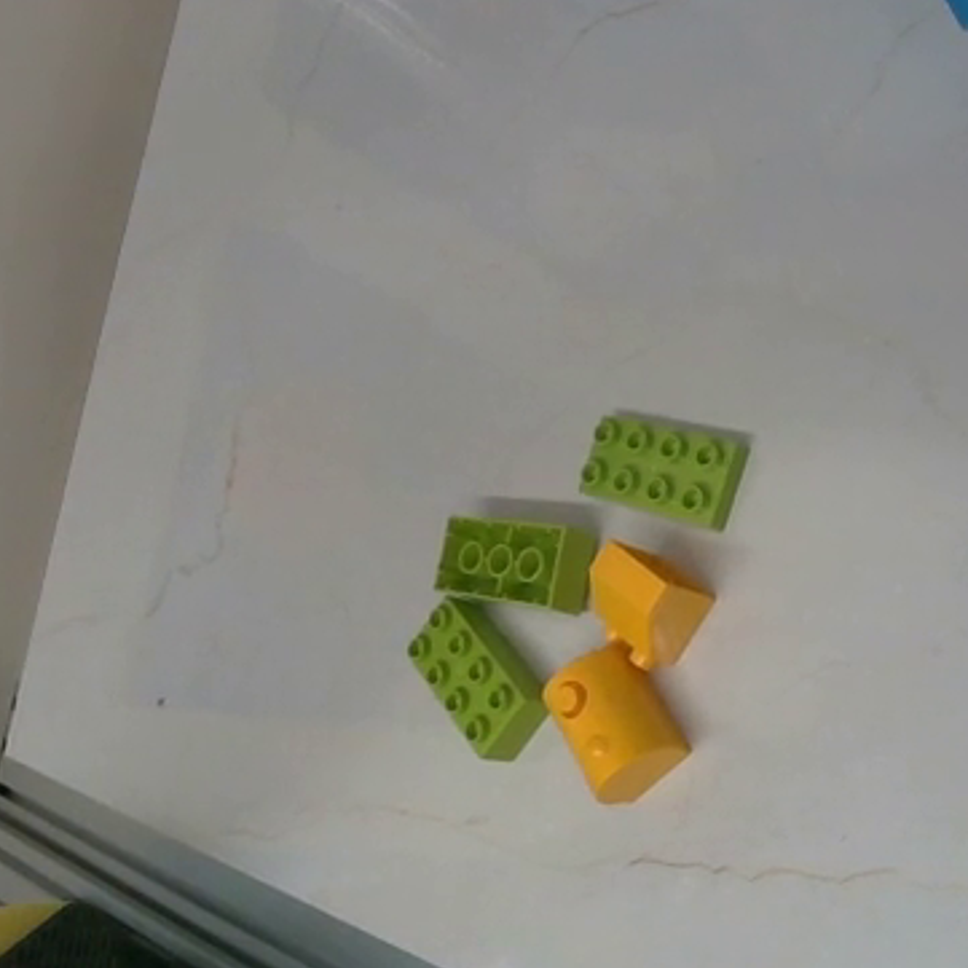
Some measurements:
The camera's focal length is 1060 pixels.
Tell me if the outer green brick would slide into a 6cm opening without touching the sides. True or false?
True
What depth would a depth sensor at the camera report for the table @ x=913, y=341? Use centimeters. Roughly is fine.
34
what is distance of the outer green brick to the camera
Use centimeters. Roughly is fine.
38
